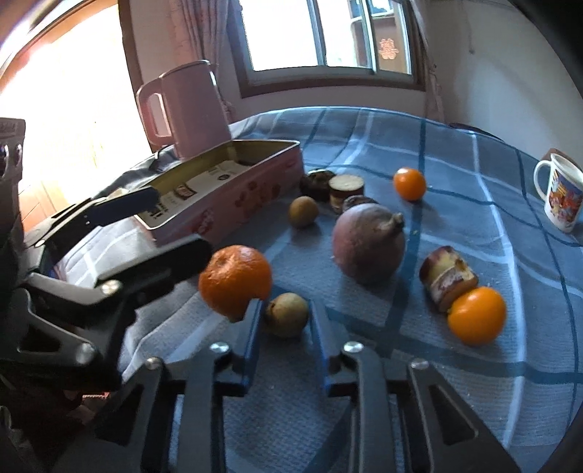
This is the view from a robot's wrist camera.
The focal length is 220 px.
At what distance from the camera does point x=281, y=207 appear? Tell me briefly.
Estimated at 22.9 cm.
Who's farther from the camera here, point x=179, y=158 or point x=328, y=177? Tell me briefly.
point x=179, y=158
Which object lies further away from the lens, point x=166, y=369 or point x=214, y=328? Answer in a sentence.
It would be point x=214, y=328.
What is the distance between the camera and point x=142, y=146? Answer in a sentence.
It's 92.8 cm away.
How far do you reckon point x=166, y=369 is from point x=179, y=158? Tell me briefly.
Around 50.7 cm.
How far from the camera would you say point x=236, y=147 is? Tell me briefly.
32.8 cm from the camera.
